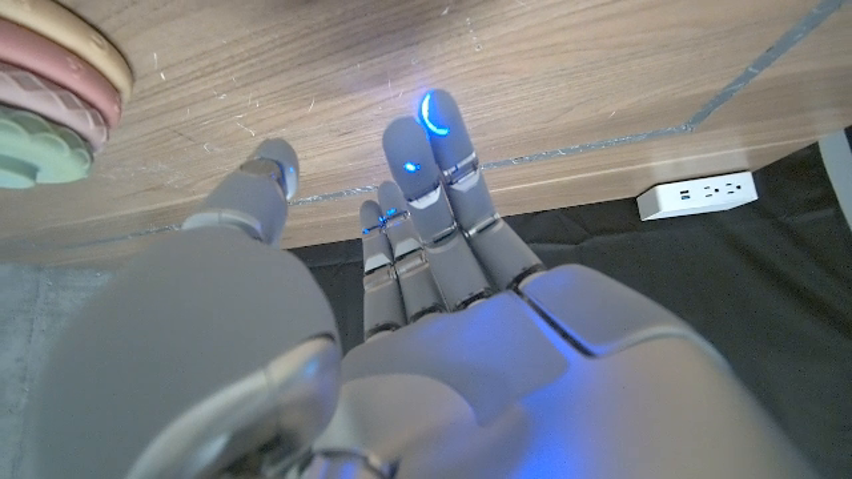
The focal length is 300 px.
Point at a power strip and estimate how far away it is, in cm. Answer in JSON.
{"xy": [714, 193], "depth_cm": 47.9}
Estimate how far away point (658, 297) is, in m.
0.533
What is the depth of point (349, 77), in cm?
21.6
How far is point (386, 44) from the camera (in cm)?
19.1
